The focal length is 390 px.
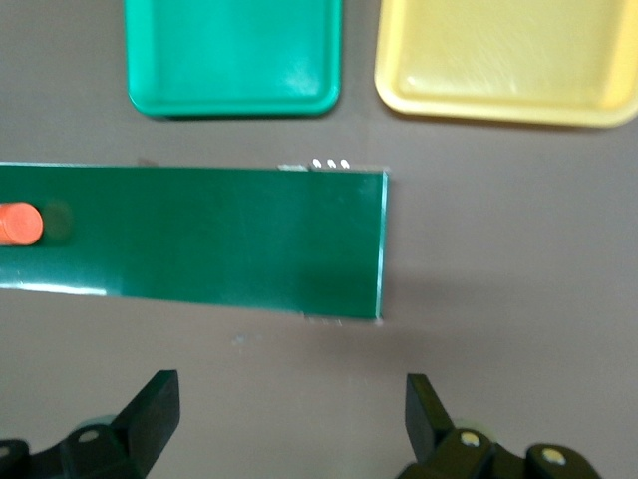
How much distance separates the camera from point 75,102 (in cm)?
49.8

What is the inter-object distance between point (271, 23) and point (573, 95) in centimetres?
33.9

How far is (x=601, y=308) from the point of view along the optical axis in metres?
0.427

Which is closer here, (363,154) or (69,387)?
(363,154)

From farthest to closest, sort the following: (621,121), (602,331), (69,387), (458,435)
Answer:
(69,387)
(602,331)
(621,121)
(458,435)

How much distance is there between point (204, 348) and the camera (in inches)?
20.20

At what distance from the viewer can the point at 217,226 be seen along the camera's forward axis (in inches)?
16.23

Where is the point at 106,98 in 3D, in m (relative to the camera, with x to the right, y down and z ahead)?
(-0.276, -0.183, 0.490)

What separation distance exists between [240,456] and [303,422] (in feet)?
0.352

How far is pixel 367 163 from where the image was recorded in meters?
0.447

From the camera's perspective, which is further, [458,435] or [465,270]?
[465,270]

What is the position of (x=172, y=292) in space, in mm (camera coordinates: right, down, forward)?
(-166, 58, 430)

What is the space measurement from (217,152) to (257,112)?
7.6 cm

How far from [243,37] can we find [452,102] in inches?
9.88

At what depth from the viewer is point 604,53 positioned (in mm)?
391

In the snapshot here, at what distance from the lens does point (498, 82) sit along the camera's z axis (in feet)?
1.346

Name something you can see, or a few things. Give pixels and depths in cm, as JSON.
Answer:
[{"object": "green tray", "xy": [234, 105], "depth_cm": 44.2}]

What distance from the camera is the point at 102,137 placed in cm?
49.8
